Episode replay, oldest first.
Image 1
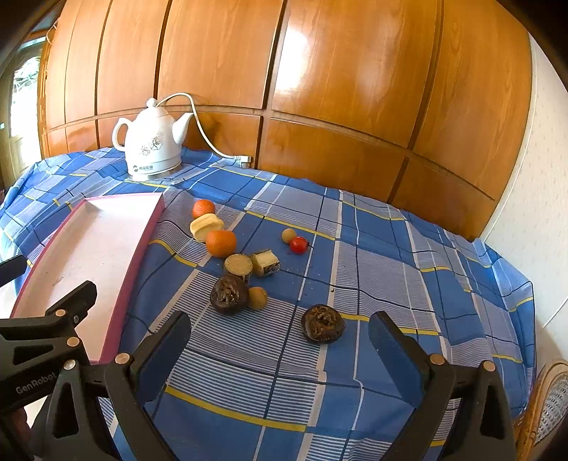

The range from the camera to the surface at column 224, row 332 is 20.8 centimetres.
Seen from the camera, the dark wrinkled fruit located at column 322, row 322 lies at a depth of 21.1 centimetres.
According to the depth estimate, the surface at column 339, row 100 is 42.3 centimetres from the camera.
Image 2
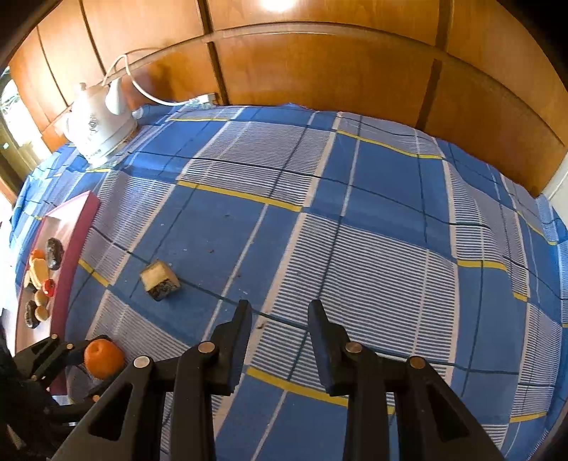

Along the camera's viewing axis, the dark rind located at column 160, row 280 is 16.2 centimetres out.
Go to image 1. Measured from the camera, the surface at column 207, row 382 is 15.9 centimetres away.
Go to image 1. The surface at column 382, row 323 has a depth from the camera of 9.0 centimetres.
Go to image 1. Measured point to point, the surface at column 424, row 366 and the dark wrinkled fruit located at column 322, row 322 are 15.8 centimetres apart.
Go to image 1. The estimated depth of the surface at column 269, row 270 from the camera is 26.9 centimetres.
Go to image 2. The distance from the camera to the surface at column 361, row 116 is 30.3 centimetres.
